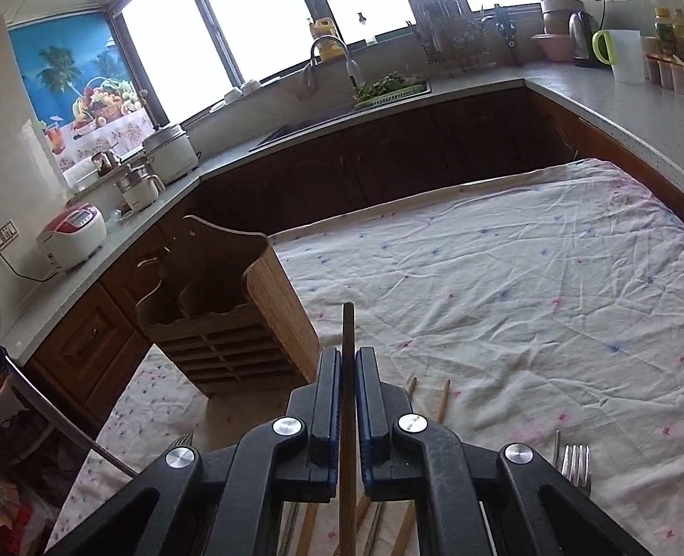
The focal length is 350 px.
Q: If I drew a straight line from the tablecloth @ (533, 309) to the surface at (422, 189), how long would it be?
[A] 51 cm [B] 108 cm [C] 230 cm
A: B
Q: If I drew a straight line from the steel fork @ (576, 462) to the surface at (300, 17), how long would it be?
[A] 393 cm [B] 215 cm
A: B
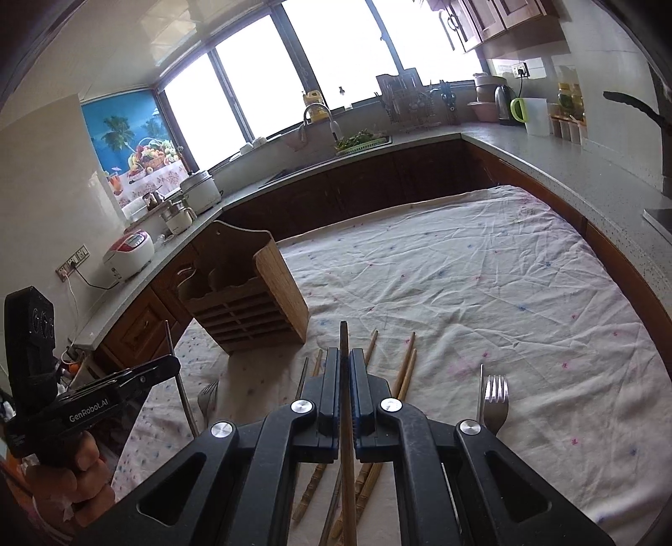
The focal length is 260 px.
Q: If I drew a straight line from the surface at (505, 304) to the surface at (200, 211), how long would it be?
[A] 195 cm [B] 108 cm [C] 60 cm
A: A
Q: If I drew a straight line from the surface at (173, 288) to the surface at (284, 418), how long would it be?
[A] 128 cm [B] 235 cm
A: A
